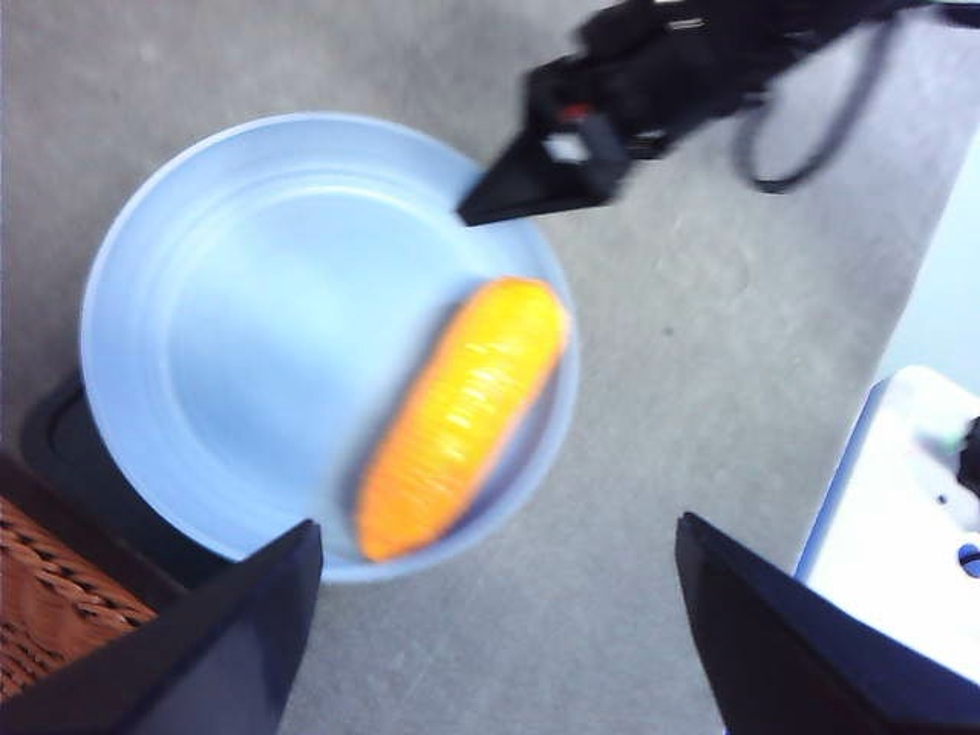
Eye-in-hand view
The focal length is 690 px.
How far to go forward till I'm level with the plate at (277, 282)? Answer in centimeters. 23.9 centimeters
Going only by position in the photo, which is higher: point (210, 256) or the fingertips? point (210, 256)
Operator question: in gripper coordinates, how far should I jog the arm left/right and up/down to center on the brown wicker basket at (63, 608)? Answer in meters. left: 0.176 meters and down: 0.116 meters
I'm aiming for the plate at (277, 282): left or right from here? left
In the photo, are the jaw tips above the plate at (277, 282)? no
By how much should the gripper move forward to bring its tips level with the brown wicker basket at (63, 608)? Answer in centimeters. 12.2 centimeters
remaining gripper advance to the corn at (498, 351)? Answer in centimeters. 20.8 centimeters
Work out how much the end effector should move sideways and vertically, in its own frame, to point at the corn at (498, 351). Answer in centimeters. left: 0.3 centimeters and down: 3.7 centimeters
